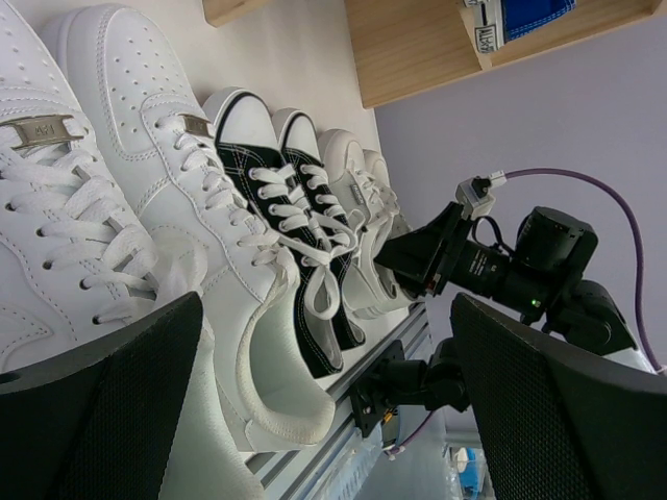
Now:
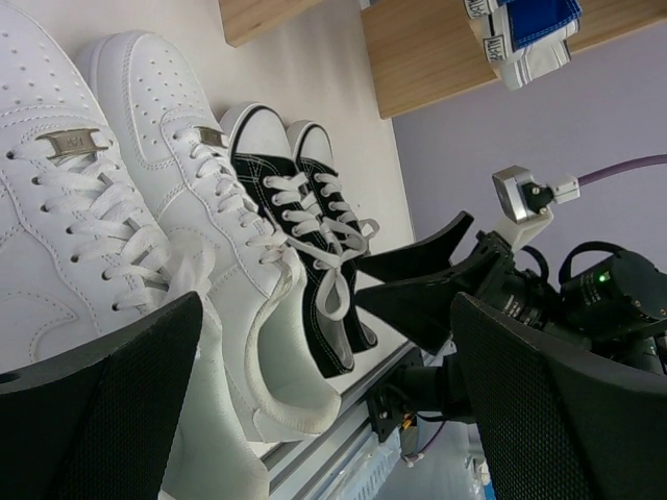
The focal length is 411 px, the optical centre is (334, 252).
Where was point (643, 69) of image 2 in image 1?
[621, 66]
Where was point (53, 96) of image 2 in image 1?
[17, 76]
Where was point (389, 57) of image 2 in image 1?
[372, 45]
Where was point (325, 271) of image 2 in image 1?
[314, 268]
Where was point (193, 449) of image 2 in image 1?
[181, 466]
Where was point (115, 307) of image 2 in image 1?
[96, 321]
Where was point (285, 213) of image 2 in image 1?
[271, 207]
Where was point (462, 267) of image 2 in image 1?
moved
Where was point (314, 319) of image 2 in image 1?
[301, 318]
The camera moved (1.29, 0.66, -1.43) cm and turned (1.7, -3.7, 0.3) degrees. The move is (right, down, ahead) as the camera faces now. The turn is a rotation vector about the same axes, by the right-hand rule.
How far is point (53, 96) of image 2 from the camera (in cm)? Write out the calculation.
Match in image 1: (17, 76)
Lens distortion: small
With the camera's turn undone = (17, 76) rotated by (-1.7, 3.7, -0.3) degrees = (60, 99)
Parallax in x = 60 − 53 = 7 px, too small to triangulate
Depth ≈ 18.5 cm
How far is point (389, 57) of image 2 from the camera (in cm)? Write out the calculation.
Match in image 1: (372, 45)
Lens distortion: small
With the camera's turn undone = (372, 45) rotated by (-1.7, 3.7, -0.3) degrees = (397, 58)
Parallax in x = 397 − 389 = 8 px, too small to triangulate
Depth ≈ 70.1 cm
